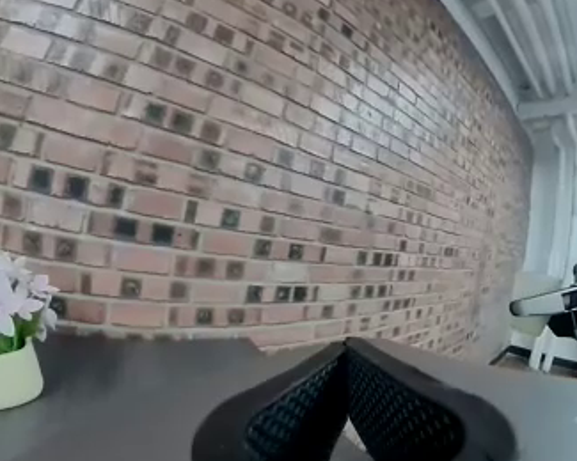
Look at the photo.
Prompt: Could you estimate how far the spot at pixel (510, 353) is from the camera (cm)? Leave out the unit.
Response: 219.3

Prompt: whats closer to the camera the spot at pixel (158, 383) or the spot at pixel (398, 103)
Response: spot at pixel (158, 383)

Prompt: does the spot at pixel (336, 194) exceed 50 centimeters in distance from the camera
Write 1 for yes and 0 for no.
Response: 1

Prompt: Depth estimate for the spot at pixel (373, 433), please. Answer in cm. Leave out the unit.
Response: 8.3

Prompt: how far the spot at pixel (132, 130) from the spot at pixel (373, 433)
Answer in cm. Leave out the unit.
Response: 62.7

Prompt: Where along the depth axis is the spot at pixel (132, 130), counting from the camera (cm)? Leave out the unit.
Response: 51.9

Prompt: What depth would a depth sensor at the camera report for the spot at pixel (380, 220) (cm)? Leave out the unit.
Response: 90.9

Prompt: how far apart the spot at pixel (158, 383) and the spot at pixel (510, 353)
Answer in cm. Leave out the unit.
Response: 331.7

